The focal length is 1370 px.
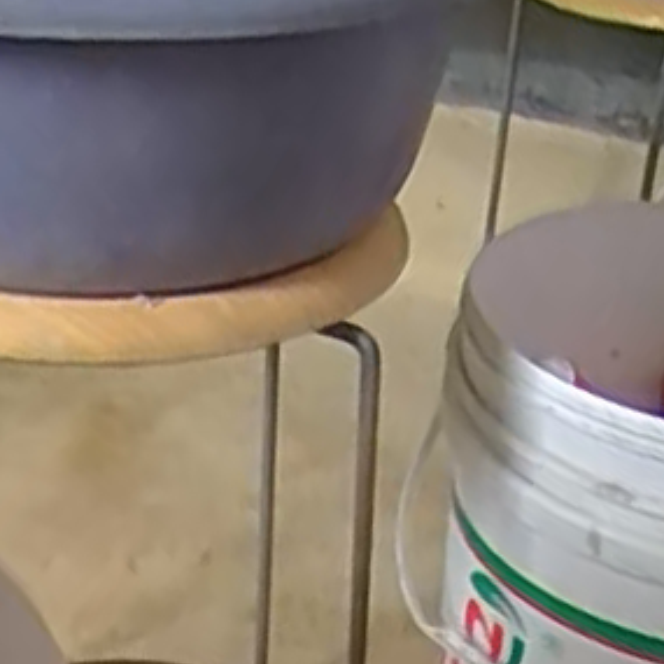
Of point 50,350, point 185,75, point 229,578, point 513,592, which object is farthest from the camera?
point 229,578

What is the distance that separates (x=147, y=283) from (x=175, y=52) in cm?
10.7

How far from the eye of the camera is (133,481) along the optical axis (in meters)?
1.233

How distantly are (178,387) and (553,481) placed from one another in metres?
0.713

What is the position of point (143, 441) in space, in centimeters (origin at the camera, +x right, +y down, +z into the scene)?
(-17.7, 10.3, 127.3)

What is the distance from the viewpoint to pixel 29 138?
48.7 centimetres

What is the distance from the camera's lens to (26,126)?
48.3 cm

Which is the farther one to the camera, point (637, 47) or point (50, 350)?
point (637, 47)

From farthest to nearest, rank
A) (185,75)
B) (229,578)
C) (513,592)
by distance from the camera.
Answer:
(229,578) > (513,592) > (185,75)

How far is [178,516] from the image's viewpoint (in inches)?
46.46

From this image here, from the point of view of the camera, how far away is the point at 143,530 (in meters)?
1.149

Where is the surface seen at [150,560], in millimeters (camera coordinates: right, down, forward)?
(-149, 187, 1111)

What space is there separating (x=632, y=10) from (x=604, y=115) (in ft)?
1.199

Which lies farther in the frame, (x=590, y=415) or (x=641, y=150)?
(x=641, y=150)

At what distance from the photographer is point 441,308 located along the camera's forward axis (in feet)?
4.660

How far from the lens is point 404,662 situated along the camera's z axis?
0.960 metres

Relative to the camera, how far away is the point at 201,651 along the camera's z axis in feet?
3.286

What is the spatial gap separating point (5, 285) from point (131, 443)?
0.754 m

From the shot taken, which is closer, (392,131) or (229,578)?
(392,131)

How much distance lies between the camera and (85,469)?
4.096 ft

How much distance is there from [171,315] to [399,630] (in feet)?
1.631

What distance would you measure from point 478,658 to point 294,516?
1.328ft

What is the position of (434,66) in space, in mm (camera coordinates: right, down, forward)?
(46, -121, 631)
